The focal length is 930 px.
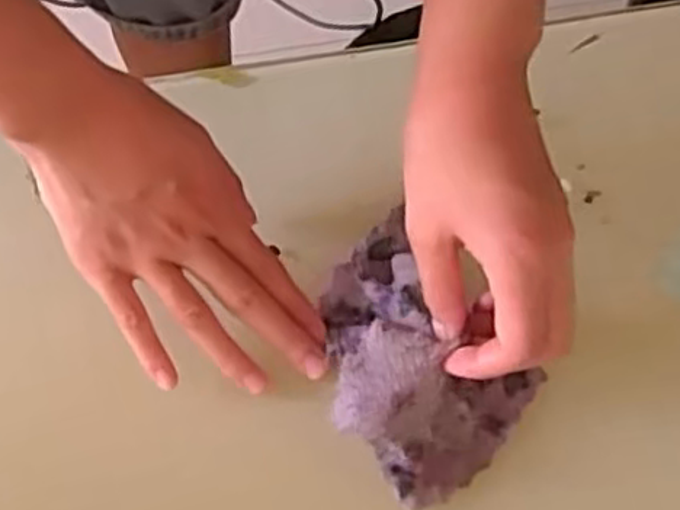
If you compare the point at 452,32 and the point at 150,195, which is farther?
the point at 150,195

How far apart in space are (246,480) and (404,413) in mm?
312

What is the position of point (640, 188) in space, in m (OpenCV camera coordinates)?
(0.213, -0.048, 0.674)

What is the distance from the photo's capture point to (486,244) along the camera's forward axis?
1.200 feet

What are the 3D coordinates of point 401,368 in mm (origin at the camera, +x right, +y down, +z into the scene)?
(26, 49, 402)

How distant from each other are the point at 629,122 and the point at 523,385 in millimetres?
305

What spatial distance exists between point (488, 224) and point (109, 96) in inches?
6.48

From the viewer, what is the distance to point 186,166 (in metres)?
0.41

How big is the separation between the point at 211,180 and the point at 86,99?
73 mm

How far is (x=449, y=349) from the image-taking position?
40.6cm

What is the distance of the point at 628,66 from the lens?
26.30 inches

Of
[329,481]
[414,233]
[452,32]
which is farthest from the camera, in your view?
[329,481]

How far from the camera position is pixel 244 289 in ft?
1.38

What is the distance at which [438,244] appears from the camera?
1.259 ft

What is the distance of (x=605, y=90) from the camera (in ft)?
2.25

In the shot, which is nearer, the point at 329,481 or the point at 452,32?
the point at 452,32

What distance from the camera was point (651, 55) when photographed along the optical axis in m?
0.66

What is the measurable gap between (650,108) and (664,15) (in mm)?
63

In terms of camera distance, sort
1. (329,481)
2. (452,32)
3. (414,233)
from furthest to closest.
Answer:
(329,481) > (414,233) > (452,32)

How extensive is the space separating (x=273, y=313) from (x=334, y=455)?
26.9 cm

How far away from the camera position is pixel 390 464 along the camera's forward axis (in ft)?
1.31

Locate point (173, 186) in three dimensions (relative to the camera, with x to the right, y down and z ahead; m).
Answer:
(-0.073, -0.030, 0.405)

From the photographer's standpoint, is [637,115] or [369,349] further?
[637,115]
